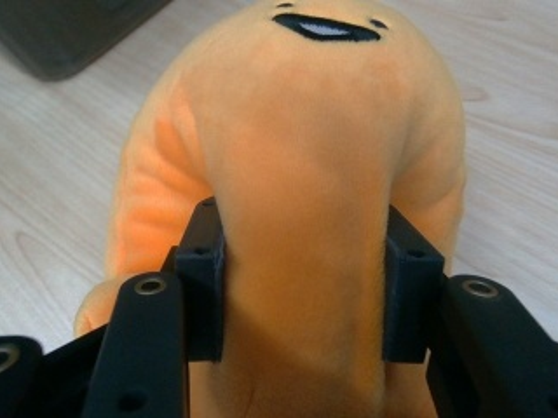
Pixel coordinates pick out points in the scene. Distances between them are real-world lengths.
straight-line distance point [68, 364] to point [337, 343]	5.2 cm
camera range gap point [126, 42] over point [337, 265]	16.9 cm
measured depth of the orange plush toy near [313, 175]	8.2 cm
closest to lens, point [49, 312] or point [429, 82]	point [429, 82]
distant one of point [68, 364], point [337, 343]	point [337, 343]
